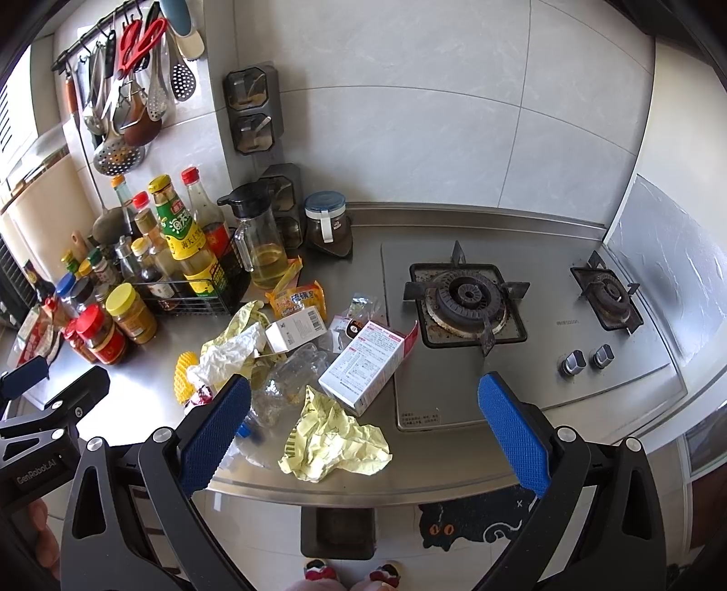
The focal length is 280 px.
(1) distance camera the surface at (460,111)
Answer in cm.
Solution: 46.8
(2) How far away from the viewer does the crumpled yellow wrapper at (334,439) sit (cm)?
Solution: 29.1
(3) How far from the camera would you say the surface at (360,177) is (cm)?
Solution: 59.4
